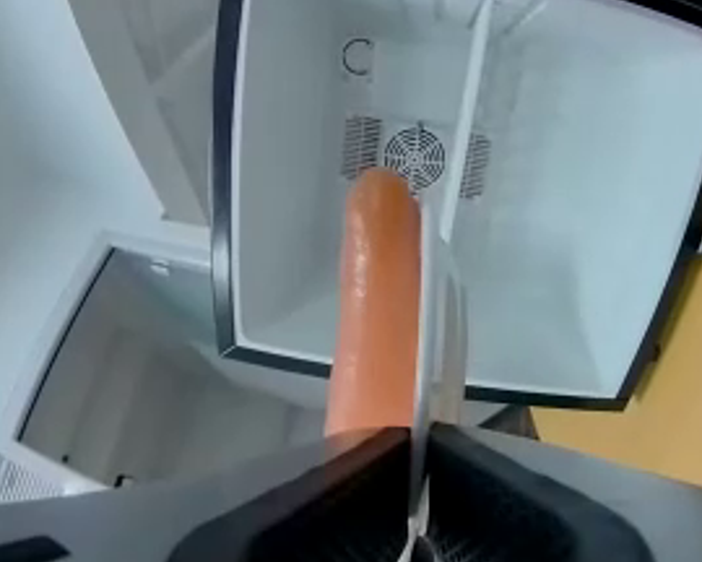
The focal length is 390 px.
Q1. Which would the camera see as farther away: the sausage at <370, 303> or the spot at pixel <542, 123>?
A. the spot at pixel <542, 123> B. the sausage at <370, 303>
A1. A.

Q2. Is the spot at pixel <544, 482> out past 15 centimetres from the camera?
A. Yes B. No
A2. B.

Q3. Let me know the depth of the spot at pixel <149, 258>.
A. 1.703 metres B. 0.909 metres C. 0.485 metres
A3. A.

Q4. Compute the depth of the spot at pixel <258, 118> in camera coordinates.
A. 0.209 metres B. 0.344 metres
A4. B.

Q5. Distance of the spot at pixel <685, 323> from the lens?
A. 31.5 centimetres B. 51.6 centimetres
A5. A.

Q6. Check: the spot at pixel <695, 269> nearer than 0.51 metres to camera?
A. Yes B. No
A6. A.

